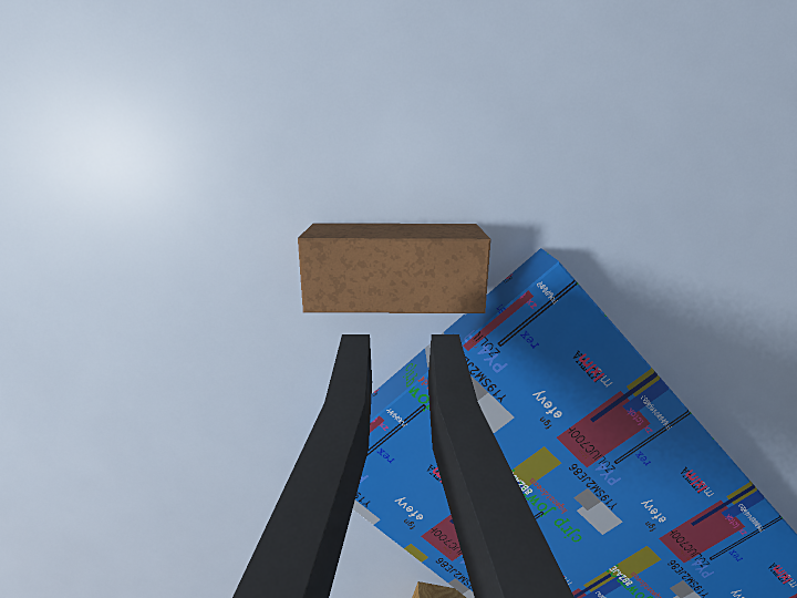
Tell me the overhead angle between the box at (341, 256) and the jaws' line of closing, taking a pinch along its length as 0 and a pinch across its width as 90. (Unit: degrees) 0 degrees
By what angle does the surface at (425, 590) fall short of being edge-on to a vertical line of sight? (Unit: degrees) 0 degrees
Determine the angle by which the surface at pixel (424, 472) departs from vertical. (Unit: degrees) 90 degrees
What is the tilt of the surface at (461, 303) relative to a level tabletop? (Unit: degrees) 0 degrees
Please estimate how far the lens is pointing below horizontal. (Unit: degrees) 70 degrees
